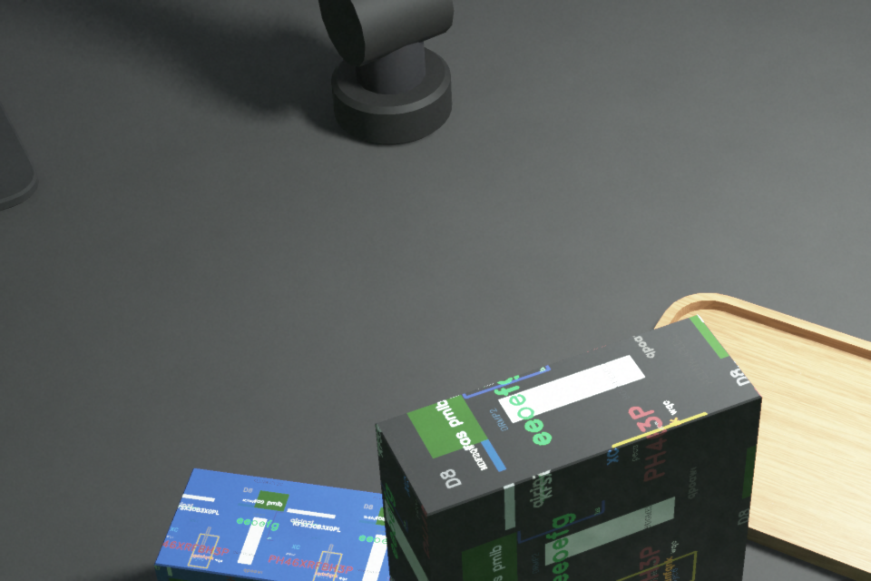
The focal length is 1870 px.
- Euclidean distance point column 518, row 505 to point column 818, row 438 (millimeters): 350
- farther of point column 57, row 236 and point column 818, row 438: point column 57, row 236
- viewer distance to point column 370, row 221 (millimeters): 1311
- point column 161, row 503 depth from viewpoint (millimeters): 1129
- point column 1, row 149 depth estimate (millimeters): 1373
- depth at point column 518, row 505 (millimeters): 850
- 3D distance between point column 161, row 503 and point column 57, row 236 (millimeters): 268
